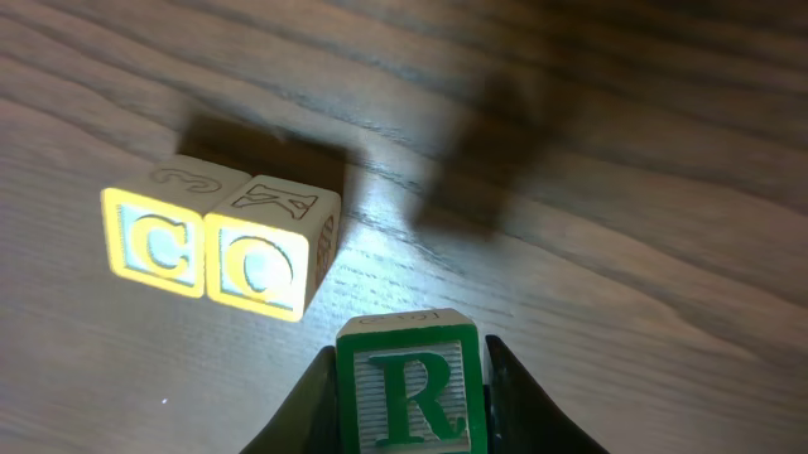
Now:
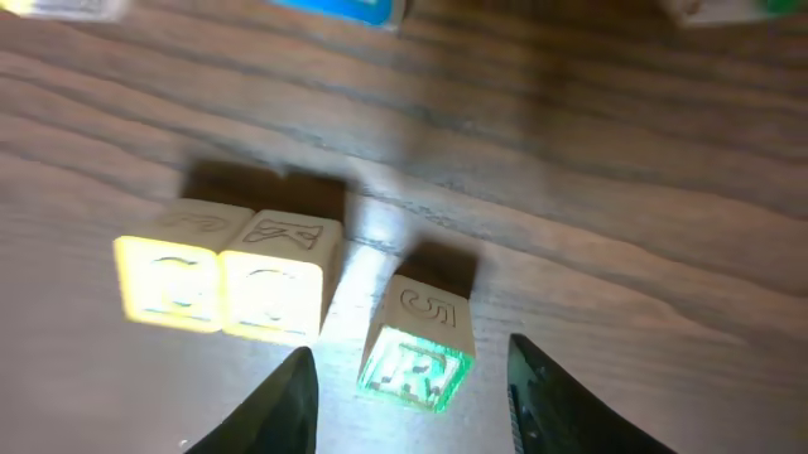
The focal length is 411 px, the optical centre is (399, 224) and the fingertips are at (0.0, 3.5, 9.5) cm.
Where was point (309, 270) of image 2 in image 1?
[296, 241]
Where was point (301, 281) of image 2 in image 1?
[286, 252]
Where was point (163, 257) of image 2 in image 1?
[148, 215]
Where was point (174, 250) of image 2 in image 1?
[159, 208]
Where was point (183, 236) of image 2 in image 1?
[170, 194]
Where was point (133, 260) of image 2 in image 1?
[116, 214]
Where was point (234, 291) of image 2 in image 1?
[218, 257]
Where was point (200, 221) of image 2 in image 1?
[191, 181]
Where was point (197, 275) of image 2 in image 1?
[182, 236]
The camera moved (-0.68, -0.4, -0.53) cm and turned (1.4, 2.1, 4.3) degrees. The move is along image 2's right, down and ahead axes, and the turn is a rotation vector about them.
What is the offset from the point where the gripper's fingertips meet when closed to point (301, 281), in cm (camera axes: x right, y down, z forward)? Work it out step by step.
Match in image 1: (286, 252)
Lens distortion: small
Without the rotation = (286, 252) rotated by (-1.4, -2.1, -4.3) degrees = (272, 272)
Parallax in x = 272 - 301 = -29 px
Pixels from centre = 272 - 399 = -127 px
Depth = (focal length * move right - pixels from centre * move ahead) / parallax = (411 * (-0.68) - (-127) * (-0.53)) / (-29) = (-279.48 - 67.31) / (-29) = -346.79 / (-29) = 12.0 cm
Right of the camera = (x - centre x) * depth / focal length = (301 - 399) * 12.0 / 411 = -2.9 cm
Down from the camera = (y - centre y) * depth / focal length = (281 - 224) * 12.0 / 411 = 1.7 cm
From the fingertips = (right, down, depth) - fingertips = (-2.9, 1.7, 12.0) - (0.0, 3.5, 9.5) = (-2.9, -1.8, 2.5) cm
Is that point where the fingertips would close? no
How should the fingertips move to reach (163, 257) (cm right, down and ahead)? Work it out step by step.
Match in image 1: (148, 215)
Lens distortion: small
Without the rotation = (148, 215) rotated by (-1.4, -2.1, -4.3) degrees = (127, 245)
Parallax in x = 127 - 163 = -36 px
Pixels from centre = 127 - 399 = -272 px
Depth = (focal length * move right - pixels from centre * move ahead) / parallax = (411 * (-0.68) - (-272) * (-0.53)) / (-36) = (-279.48 - 144.16) / (-36) = -423.64 / (-36) = 11.8 cm
Right of the camera = (x - centre x) * depth / focal length = (163 - 399) * 11.8 / 411 = -6.8 cm
Down from the camera = (y - centre y) * depth / focal length = (257 - 224) * 11.8 / 411 = 0.9 cm
From the fingertips = (right, down, depth) - fingertips = (-6.8, 0.9, 11.8) - (0.0, 3.5, 9.5) = (-6.8, -2.6, 2.3) cm
Is that point where the fingertips would close? no
